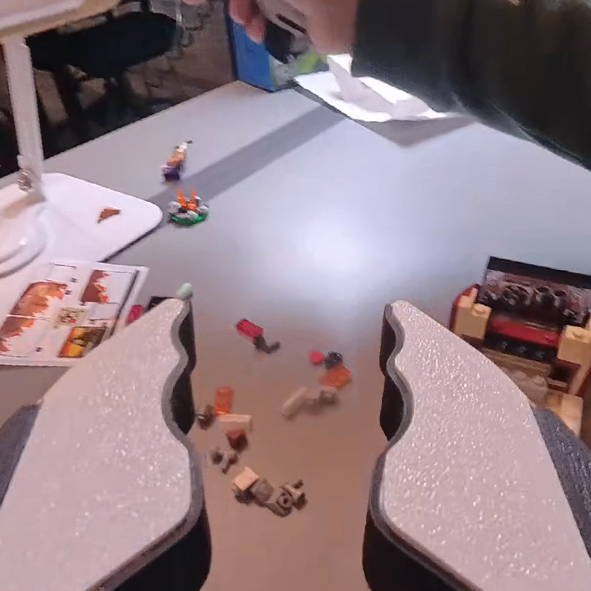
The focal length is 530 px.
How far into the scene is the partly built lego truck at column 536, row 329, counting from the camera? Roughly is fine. 25 centimetres
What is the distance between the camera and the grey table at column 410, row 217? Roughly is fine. 41 centimetres
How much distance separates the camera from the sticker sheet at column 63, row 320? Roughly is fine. 34 centimetres
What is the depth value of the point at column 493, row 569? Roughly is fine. 6 centimetres
